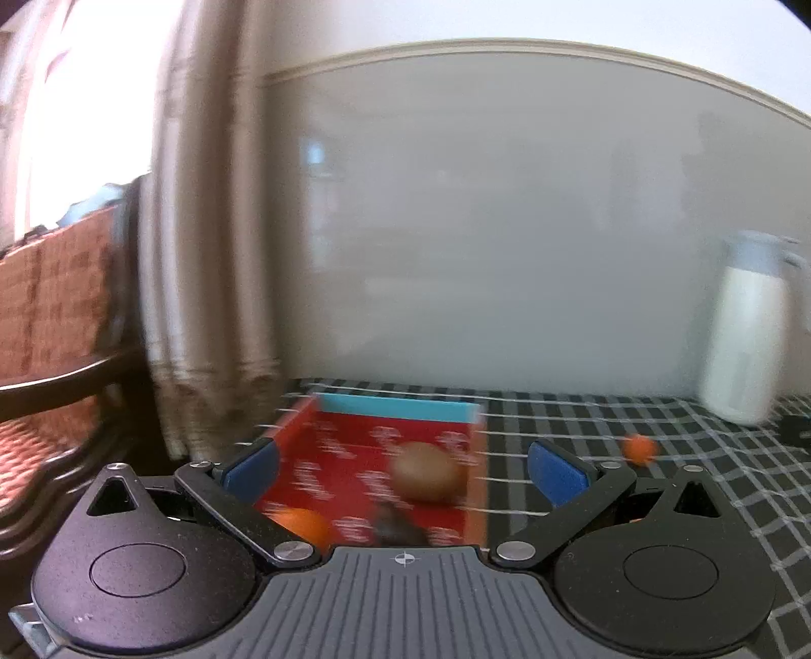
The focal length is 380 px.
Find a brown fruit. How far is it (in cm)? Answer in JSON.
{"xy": [424, 472], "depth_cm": 28.1}
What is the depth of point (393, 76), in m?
0.49
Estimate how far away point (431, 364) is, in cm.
58.2
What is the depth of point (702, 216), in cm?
42.1
